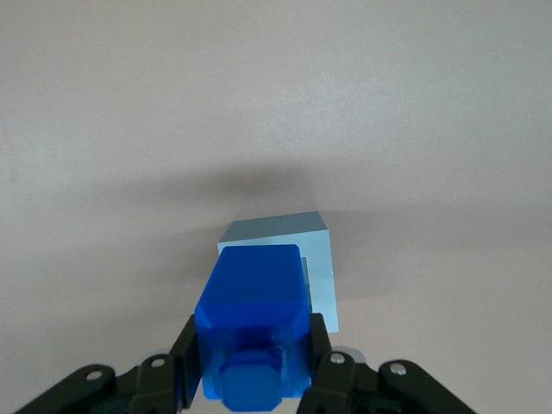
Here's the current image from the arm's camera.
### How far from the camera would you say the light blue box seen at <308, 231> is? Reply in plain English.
Its depth is about 26.9 cm.

